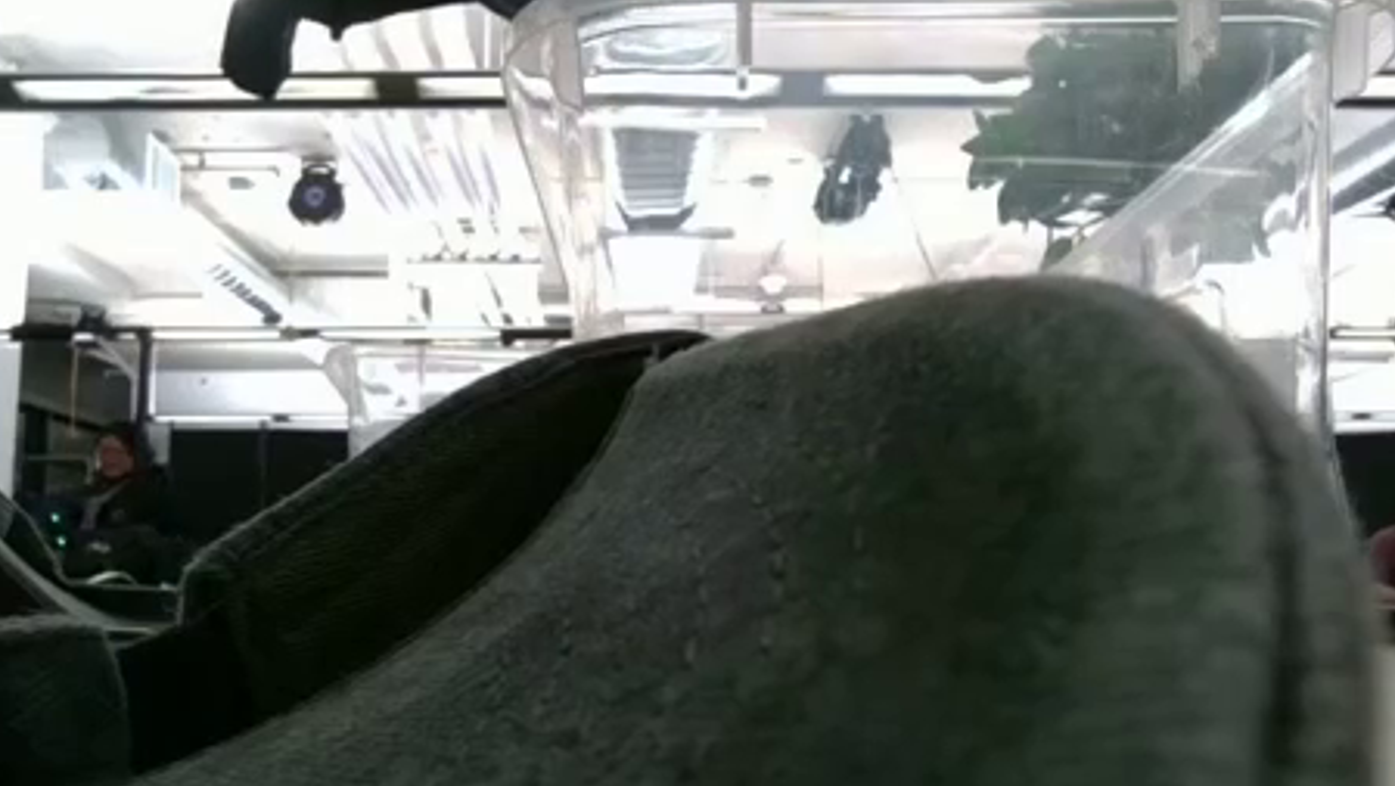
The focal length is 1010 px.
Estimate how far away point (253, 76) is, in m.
0.474
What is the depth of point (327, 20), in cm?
46.6
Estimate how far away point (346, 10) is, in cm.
45.5
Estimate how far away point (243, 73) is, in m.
0.475
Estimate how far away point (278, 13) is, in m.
0.475
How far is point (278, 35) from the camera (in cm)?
45.6
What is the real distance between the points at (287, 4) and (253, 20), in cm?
1.7
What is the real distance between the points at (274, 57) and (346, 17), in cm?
3.8
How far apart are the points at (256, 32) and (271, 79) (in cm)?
2.2
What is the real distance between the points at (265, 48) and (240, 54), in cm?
1.8
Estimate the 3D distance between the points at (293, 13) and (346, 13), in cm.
2.3
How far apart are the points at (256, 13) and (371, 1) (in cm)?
5.1
